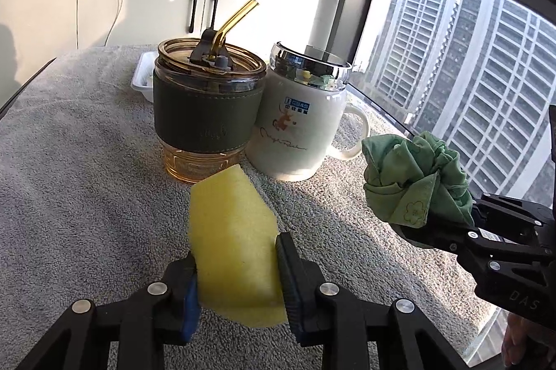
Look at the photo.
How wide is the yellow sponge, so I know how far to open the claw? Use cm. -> The real-world width of the yellow sponge is close to 3.4 cm.
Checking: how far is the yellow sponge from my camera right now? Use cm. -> From where the picture was taken, the yellow sponge is about 9.2 cm away.
